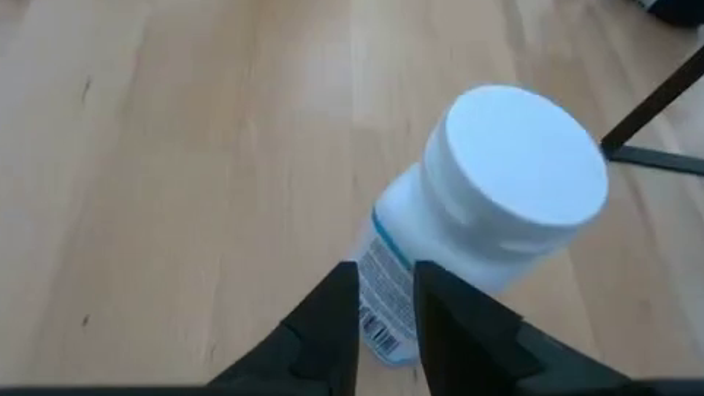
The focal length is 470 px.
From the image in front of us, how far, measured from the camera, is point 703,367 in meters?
0.183

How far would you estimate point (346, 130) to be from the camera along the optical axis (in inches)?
8.19

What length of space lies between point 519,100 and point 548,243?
0.033 metres

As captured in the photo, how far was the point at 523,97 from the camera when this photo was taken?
0.108 metres

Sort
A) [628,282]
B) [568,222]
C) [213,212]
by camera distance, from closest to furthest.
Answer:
[568,222] < [213,212] < [628,282]

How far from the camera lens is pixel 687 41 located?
328 millimetres

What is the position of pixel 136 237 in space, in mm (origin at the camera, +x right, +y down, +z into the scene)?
(-73, 13, 158)

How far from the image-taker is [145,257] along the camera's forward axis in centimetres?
15.5

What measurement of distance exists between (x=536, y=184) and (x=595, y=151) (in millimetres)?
20

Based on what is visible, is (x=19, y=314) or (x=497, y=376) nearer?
(x=497, y=376)

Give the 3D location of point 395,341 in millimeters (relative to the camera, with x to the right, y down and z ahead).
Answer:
(13, 43, 141)

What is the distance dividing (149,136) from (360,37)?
0.398ft

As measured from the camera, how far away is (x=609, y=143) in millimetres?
238

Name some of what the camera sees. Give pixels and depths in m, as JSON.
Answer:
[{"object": "bottle", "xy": [498, 221], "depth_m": 0.094}]

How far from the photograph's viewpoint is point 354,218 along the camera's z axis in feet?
0.602

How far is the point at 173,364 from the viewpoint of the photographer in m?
0.139

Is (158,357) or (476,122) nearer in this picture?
(476,122)
